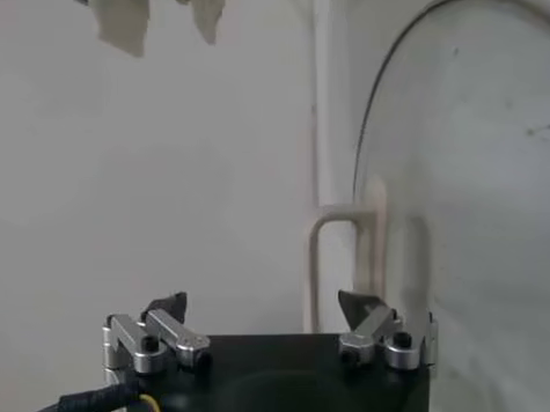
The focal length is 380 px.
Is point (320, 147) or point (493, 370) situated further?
point (320, 147)

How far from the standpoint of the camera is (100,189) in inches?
23.21

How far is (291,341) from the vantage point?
0.17m

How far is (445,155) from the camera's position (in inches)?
8.38

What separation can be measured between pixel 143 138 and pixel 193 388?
1.676ft

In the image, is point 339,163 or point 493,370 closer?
point 493,370

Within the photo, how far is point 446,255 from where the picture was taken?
0.711 feet

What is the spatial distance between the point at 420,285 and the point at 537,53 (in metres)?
0.15

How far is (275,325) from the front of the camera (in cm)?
64.0

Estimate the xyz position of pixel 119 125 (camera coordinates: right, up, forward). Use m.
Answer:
(-0.243, 0.126, 0.577)

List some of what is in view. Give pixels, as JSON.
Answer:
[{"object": "glass lid", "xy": [496, 168]}]

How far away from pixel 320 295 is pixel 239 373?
0.48 metres

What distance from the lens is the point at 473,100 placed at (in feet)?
0.61

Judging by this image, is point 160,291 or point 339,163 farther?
point 160,291

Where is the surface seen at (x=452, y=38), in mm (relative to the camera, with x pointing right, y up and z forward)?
(89, 85, 200)

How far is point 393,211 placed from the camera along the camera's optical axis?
29.1cm

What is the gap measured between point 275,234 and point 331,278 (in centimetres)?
13.4

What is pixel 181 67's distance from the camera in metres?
0.57
